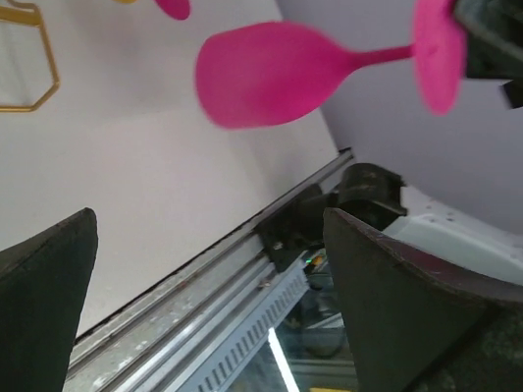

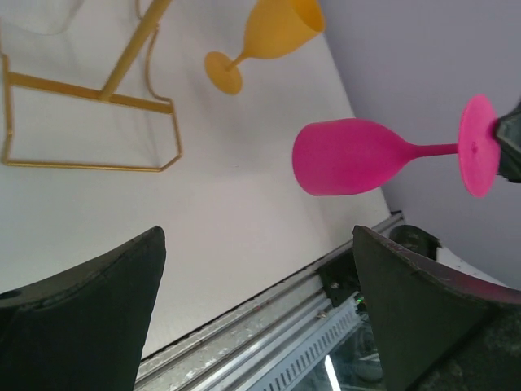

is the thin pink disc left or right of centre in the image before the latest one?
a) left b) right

a

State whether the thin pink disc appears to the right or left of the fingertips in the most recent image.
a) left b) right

b

